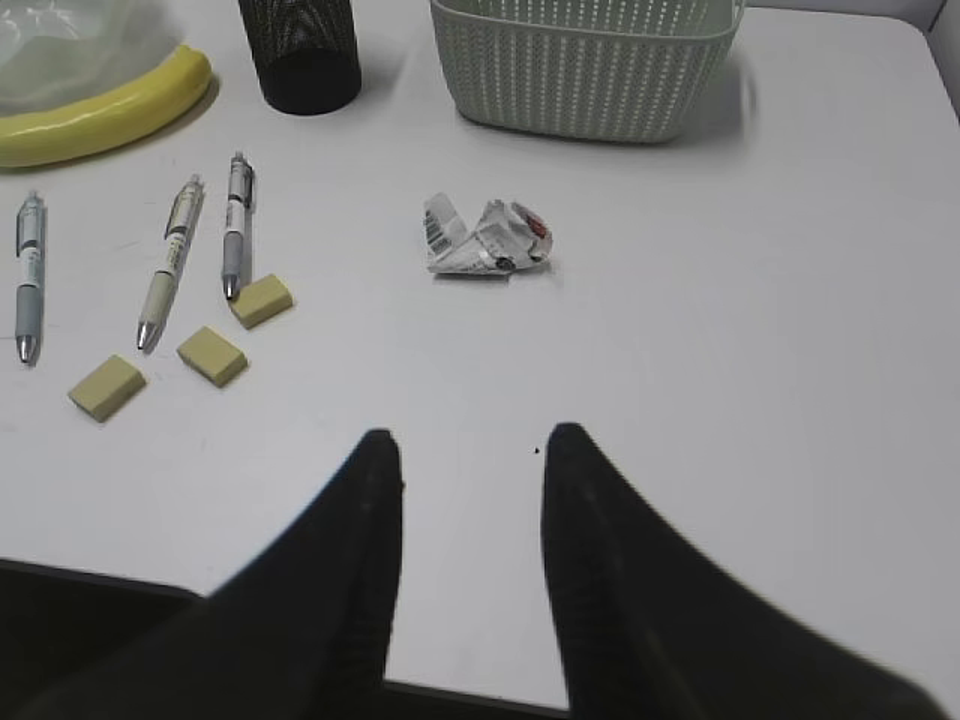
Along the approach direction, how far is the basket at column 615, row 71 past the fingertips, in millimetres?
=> Approximately 386 mm
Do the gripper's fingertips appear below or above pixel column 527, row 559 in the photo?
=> Above
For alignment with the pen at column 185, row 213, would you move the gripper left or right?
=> Left
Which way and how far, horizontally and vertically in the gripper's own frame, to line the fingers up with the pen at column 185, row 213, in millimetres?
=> Left by 174 mm; down by 50 mm
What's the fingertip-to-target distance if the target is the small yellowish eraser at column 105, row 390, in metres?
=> Approximately 0.321 m
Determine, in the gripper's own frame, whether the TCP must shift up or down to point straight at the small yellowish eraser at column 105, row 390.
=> Down
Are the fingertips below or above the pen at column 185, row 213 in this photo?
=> Below
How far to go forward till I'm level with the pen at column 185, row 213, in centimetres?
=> Approximately 35.6 cm
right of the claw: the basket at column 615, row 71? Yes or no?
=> Yes
